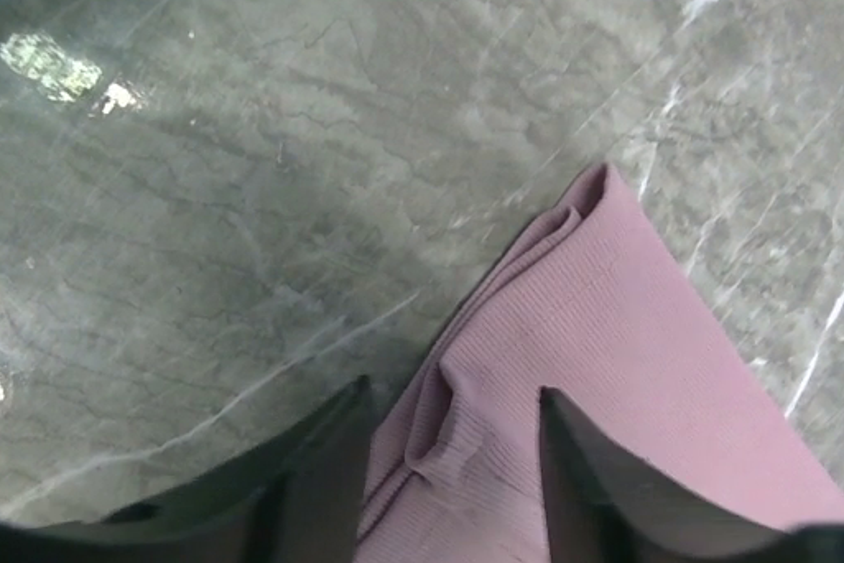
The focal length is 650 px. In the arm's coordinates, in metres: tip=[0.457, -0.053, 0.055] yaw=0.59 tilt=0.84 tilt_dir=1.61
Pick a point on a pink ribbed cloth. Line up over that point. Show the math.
Pink ribbed cloth: at (589, 313)
Spot straight below the gripper: (389, 360)
Offset right in the image ≈ 0.070 m
Offset up in the image ≈ 0.007 m
Image right, in the arm's axes = (cos(yaw), sin(yaw)) = (cos(0.59), sin(0.59)) = (0.831, 0.556)
Image up, in the arm's axes = (-sin(yaw), cos(yaw)) = (-0.556, 0.831)
Move = offset right * image right + offset up * image up = 0.070 * (0.831, 0.556) + 0.007 * (-0.556, 0.831) = (0.054, 0.045) m
Goal = tip + move = (0.457, -0.053) + (0.054, 0.045) = (0.511, -0.008) m
Length of the move = sqrt(0.054^2 + 0.045^2) = 0.070 m
Already lined up (within 0.02 m)? 0.070 >= 0.02, so no
